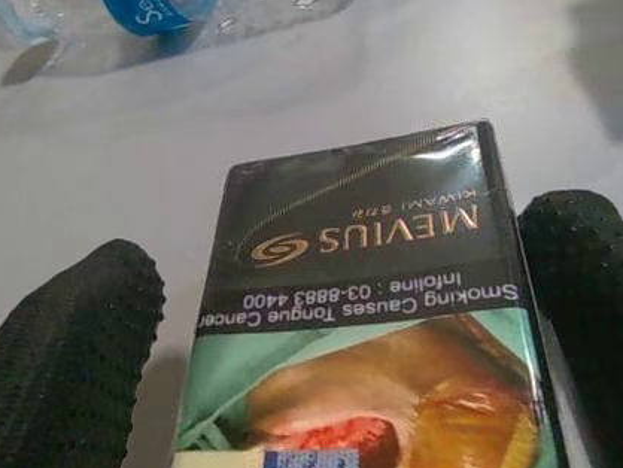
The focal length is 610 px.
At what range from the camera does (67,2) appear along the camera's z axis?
0.646ft

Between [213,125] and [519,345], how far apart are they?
0.122 metres

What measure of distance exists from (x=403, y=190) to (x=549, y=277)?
0.084 ft

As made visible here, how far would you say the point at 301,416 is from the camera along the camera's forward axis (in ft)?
0.256

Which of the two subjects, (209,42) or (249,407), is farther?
(209,42)

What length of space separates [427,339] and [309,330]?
0.017 metres

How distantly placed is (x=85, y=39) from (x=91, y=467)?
0.209 meters

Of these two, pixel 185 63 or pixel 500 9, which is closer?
pixel 500 9

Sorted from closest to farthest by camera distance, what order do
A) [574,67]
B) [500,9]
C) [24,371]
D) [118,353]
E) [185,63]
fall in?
[24,371]
[118,353]
[574,67]
[500,9]
[185,63]

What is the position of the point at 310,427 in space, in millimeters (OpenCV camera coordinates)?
(0, 24, 77)

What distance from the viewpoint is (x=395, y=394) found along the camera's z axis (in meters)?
0.076

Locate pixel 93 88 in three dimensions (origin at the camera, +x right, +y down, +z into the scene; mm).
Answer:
(-79, -53, 217)

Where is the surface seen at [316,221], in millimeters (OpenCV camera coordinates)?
(1, -2, 100)

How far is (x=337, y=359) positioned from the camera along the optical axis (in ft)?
0.268

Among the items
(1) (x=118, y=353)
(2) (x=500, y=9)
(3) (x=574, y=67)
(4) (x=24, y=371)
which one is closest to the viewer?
(4) (x=24, y=371)

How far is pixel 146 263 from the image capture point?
0.099 meters

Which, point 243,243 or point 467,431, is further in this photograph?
point 243,243

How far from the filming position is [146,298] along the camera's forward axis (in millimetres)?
98

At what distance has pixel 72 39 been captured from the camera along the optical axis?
0.728ft

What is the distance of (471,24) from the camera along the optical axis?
0.525 ft

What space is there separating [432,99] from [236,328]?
0.084 m

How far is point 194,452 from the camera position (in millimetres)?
79
